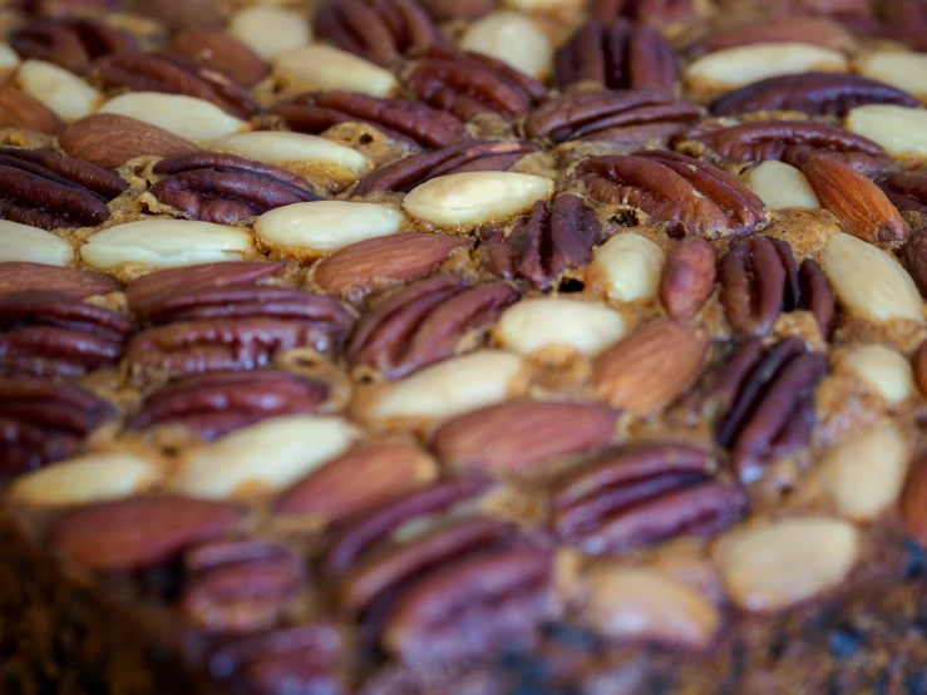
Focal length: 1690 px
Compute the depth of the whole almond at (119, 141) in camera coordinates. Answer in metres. 0.252 metres
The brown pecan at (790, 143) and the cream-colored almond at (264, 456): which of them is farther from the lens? The brown pecan
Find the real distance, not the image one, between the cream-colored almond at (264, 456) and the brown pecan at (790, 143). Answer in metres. 0.103 metres
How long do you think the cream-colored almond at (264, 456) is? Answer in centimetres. 2.3 centimetres
